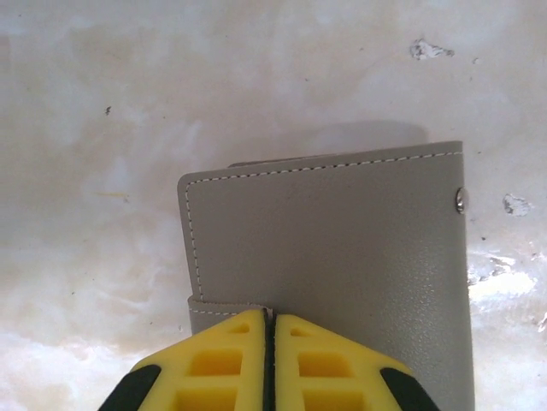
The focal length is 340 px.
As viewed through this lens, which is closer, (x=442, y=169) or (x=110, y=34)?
(x=442, y=169)

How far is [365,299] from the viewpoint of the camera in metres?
0.093

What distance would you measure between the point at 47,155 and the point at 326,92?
103mm

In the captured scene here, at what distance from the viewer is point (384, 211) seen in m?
0.090

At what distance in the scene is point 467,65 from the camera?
0.323 feet

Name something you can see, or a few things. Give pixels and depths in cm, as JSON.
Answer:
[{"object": "card holder", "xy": [342, 248], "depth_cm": 9.3}]

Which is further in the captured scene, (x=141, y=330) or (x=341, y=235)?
(x=141, y=330)

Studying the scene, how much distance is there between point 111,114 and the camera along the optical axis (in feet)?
0.385

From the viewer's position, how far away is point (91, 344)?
0.427ft

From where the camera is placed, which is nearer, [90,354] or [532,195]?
[532,195]

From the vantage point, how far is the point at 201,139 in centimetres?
11.4

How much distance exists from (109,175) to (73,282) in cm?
4.5

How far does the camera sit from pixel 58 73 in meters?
0.119

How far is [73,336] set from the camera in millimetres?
131

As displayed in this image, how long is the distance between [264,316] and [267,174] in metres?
0.038

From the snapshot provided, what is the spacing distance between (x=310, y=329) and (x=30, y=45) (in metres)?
0.135

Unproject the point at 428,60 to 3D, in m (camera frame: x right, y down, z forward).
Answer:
(0.048, -0.044, 0.100)

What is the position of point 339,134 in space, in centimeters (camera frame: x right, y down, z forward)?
(2.3, -2.4, 10.6)
